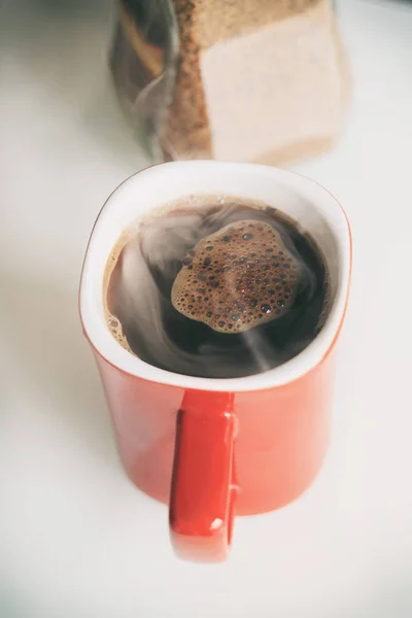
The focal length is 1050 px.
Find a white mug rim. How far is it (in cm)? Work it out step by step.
Pixel: (201, 383)
Opposite edges: (81, 321), (349, 255)
Apparent size = √((349 − 81)² + (321 − 255)²) = 276 px
Real size ≈ 8.3 cm
Depth = focal length × real size / apparent size = 1050 × 8.3 / 276 = 31.6 cm
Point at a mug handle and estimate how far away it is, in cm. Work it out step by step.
Pixel: (204, 477)
Opposite edges: (200, 559), (208, 392)
Apparent size = √((208 − 200)² + (559 − 392)²) = 167 px
Real size ≈ 4.7 cm
Depth = focal length × real size / apparent size = 1050 × 4.7 / 167 = 29.6 cm
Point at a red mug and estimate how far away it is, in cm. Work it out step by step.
Pixel: (209, 414)
Opposite edges: (215, 559), (221, 164)
Apparent size = √((221 − 215)² + (559 − 164)²) = 395 px
Real size ≈ 12.3 cm
Depth = focal length × real size / apparent size = 1050 × 12.3 / 395 = 32.7 cm
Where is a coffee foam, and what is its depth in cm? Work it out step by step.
Pixel: (237, 278)
Opposite edges: (173, 304), (294, 255)
Apparent size = √((294 − 173)² + (304 − 255)²) = 131 px
Real size ≈ 4.6 cm
Depth = focal length × real size / apparent size = 1050 × 4.6 / 131 = 36.9 cm
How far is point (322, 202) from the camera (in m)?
0.35
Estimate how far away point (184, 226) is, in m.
0.39
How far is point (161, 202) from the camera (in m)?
0.37
